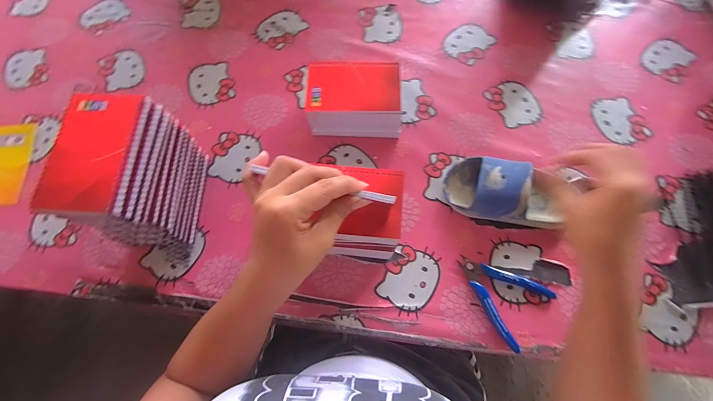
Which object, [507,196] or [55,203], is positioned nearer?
[55,203]

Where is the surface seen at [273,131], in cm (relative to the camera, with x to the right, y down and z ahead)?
(-12.7, -10.7, 47.2)

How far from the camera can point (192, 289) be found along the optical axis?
0.402 metres

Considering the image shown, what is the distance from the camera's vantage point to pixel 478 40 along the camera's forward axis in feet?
1.678

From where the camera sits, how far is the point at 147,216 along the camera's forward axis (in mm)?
330

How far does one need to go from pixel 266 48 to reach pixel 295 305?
16.43 inches

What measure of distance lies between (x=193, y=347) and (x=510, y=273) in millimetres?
372

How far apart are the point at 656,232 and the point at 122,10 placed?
2.997 feet

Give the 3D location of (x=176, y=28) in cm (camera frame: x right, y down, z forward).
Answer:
(-31.2, -29.9, 53.2)

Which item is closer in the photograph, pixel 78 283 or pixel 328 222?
pixel 328 222

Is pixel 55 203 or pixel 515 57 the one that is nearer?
pixel 55 203

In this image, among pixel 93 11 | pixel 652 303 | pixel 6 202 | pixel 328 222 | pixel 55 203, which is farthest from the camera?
pixel 93 11

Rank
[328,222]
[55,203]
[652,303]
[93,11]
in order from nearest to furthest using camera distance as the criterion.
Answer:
[328,222] → [55,203] → [652,303] → [93,11]

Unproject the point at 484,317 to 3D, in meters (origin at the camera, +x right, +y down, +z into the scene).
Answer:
(0.160, 0.145, 0.382)

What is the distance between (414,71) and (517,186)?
248mm

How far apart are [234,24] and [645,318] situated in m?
0.742

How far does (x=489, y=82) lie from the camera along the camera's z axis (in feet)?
1.598

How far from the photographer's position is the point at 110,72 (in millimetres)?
509

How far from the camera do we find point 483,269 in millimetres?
398

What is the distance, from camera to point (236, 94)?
19.40 inches

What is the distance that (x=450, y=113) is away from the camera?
0.473 meters

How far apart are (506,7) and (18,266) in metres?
0.845

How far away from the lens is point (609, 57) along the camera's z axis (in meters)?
0.500
